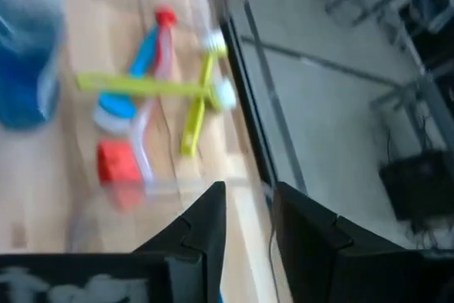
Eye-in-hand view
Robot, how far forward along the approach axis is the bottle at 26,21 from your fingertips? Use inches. 2.9 inches.
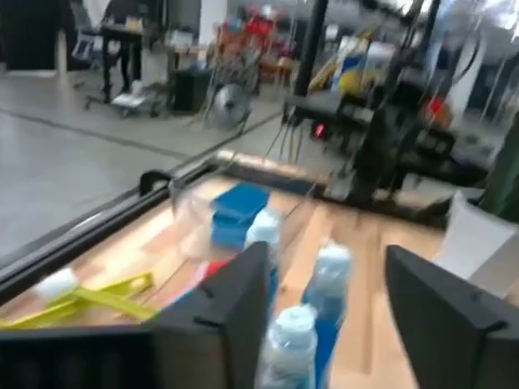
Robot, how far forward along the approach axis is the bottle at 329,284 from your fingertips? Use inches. 5.6 inches.
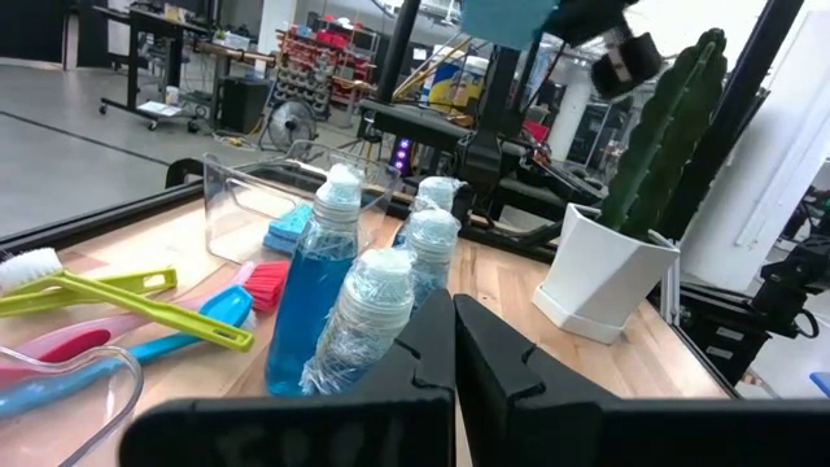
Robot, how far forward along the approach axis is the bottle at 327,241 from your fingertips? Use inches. 6.7 inches.
